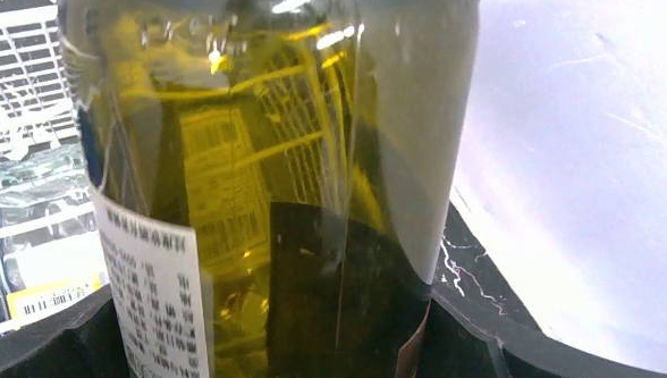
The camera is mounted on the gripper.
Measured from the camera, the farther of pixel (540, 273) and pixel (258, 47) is pixel (540, 273).
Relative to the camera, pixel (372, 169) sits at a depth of 3 in.
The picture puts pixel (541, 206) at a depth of 15 in.
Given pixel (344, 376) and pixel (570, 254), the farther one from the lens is pixel (570, 254).
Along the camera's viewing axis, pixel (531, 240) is 16 in out.
